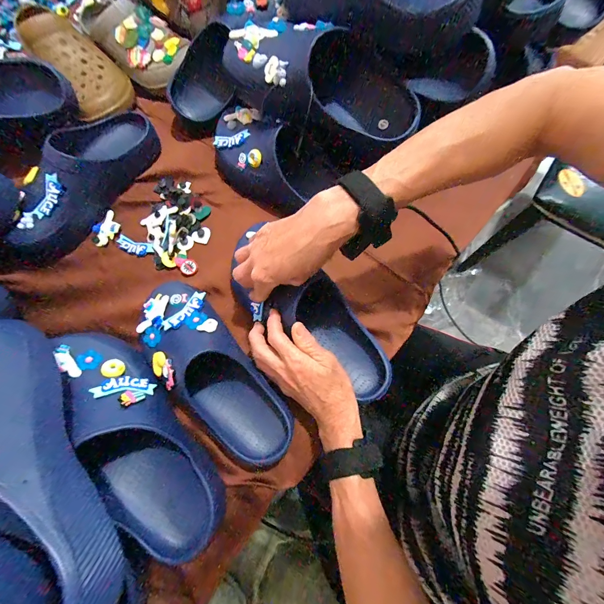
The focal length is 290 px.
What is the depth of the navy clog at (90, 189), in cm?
44.5
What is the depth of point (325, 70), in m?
0.336
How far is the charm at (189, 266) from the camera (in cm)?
44.7
